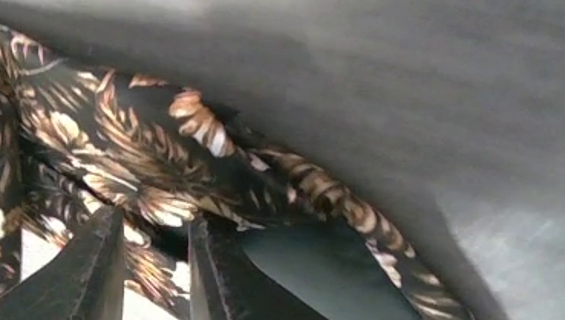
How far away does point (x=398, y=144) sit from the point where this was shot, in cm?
11.1 centimeters.
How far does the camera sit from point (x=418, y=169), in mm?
112 millimeters.
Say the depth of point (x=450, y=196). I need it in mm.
114 millimeters.
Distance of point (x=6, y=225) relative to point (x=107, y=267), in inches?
2.0 inches.
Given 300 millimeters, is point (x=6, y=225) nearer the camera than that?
Yes.
